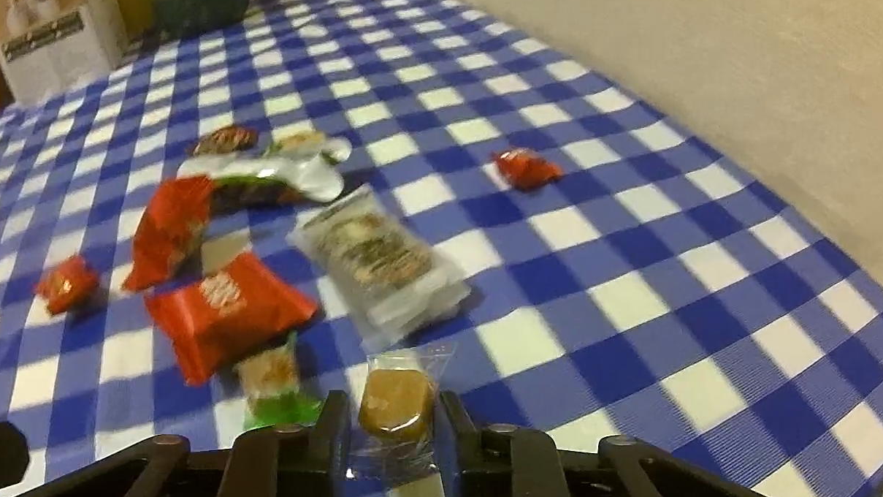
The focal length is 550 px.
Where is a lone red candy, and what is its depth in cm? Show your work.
Pixel: (525, 167)
Edges: (519, 149), (537, 189)
Size in pixels = √((537 − 519)² + (189 − 149)²) = 44 px
True size ≈ 2.4 cm
Depth = focal length × true size ÷ size in pixels = 550 × 2.4 ÷ 44 = 30.0 cm
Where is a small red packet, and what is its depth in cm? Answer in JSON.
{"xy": [65, 283], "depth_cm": 25.0}
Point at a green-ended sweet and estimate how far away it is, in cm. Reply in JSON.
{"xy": [272, 382], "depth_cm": 19.7}
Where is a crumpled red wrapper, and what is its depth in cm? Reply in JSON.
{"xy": [170, 228], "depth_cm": 23.9}
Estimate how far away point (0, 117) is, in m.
0.526
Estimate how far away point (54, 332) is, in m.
0.249
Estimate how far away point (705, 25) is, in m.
0.281
